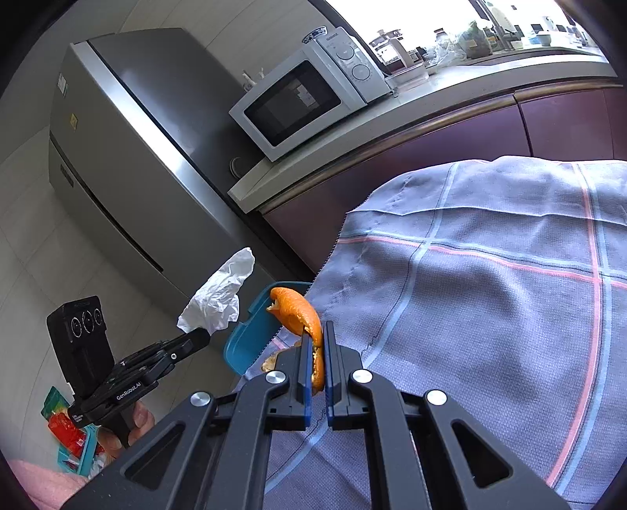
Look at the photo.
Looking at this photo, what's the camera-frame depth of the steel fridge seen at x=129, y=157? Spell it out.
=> Forty-eight centimetres.
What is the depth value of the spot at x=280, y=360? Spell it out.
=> Nine centimetres.
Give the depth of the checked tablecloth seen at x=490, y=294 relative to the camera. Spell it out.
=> Fourteen centimetres.
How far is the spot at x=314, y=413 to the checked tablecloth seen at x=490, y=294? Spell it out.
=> Sixteen centimetres.
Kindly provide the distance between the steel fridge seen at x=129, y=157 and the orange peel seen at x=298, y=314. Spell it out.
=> Seventy-two centimetres.
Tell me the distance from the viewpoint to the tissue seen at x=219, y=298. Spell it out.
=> Nineteen centimetres.
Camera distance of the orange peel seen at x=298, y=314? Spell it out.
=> Twelve centimetres.
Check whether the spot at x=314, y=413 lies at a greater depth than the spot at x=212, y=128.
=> No.
